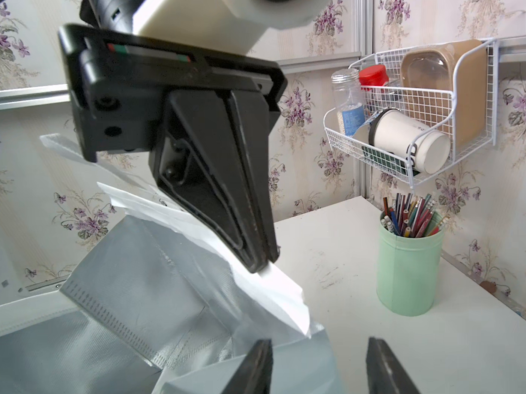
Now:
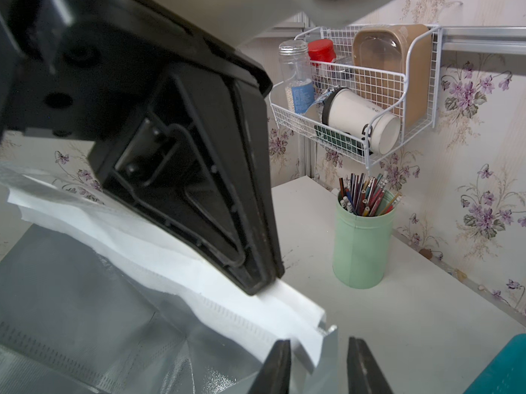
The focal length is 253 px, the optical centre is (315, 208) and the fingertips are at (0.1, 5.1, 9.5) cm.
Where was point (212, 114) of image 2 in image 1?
[205, 127]
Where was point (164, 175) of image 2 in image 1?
[191, 176]
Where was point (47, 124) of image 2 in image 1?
[114, 146]
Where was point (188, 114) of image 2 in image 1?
[186, 131]
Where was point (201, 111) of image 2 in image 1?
[195, 126]
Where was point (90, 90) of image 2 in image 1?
[128, 121]
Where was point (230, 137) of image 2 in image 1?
[223, 144]
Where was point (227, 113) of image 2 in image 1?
[222, 122]
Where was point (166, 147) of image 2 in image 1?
[186, 155]
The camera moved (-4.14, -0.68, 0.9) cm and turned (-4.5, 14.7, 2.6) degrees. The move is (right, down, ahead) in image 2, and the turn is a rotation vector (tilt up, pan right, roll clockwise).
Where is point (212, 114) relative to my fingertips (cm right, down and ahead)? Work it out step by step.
Same point in image 1: (205, 127)
Lens distortion: small
Corrected for the turn = (205, 127) rotated by (4.5, -14.7, -2.6) degrees = (105, 96)
Disparity in x = 105 - 212 = -107 px
Pixels from centre = 105 - 315 = -210 px
Depth = (focal length * move right - pixels from centre * move ahead) / disparity = (253 * (-4.14) - (-210) * 0.9) / (-107) = (-1047.42 - (-189)) / (-107) = -858.42 / (-107) = 8.0 cm
Right of the camera ~ -3.3 cm
Down from the camera ~ -2.8 cm
Offset = (right, down, depth) - fingertips = (-3.3, -2.8, 8.0) - (0.1, 5.1, 9.5) = (-3.4, -7.9, -1.5) cm
Between the fingers? no
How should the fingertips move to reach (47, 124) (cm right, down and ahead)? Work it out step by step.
Same point in image 1: (114, 146)
Lens distortion: small
Corrected for the turn = (114, 146) rotated by (4.5, -14.7, -2.6) degrees = (-36, 115)
Disparity in x = -36 - 47 = -83 px
Pixels from centre = -36 - 315 = -351 px
Depth = (focal length * move right - pixels from centre * move ahead) / disparity = (253 * (-4.14) - (-351) * 0.9) / (-83) = (-1047.42 - (-315.9)) / (-83) = -731.52 / (-83) = 8.8 cm
Right of the camera ~ -9.4 cm
Down from the camera ~ -2.7 cm
Offset = (right, down, depth) - fingertips = (-9.4, -2.7, 8.8) - (0.1, 5.1, 9.5) = (-9.5, -7.8, -0.7) cm
Between the fingers? no
